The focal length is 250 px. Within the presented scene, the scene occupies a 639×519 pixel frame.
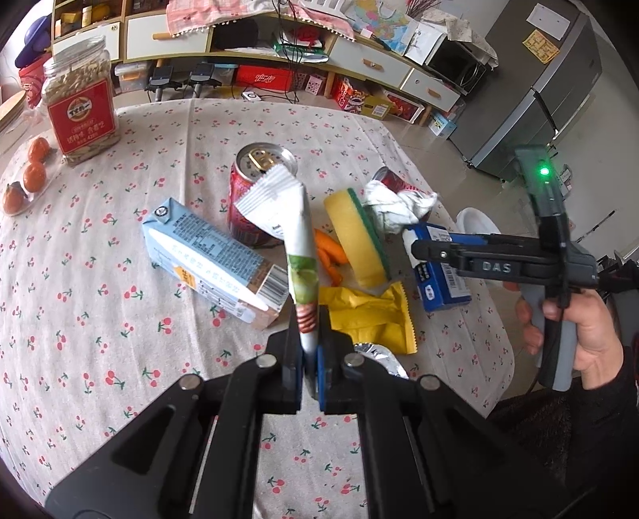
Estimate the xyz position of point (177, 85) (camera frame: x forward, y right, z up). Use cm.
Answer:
(70.2, -58.3, 72.0)

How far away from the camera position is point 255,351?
183 millimetres

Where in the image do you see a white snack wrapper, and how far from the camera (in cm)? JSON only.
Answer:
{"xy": [297, 239], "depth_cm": 6.7}

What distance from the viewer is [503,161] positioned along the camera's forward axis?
4.565ft

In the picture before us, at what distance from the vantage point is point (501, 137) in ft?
3.705

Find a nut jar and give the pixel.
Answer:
(81, 115)

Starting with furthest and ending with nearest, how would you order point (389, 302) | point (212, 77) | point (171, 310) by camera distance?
point (212, 77), point (389, 302), point (171, 310)

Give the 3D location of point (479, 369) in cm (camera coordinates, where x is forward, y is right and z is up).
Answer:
(24.9, 21.1, -14.6)

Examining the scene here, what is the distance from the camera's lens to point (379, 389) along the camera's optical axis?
2.36 inches

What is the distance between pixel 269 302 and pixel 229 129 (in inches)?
10.23

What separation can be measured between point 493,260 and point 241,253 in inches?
6.90

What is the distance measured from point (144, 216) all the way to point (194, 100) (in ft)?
0.759

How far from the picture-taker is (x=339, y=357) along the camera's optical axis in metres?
0.075

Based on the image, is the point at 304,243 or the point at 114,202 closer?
the point at 304,243

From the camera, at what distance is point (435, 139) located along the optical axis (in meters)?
1.428

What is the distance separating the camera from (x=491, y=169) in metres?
1.449

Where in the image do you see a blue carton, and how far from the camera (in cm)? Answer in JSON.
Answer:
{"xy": [211, 263], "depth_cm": 15.0}

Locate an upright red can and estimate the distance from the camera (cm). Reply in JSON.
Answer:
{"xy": [240, 225], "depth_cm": 19.9}

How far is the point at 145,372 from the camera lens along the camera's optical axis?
0.136 meters

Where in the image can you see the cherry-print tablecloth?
(99,319)

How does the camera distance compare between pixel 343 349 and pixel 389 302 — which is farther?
pixel 389 302

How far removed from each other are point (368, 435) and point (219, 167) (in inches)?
11.15

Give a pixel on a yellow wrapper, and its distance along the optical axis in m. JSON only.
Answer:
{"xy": [371, 315], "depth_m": 0.214}
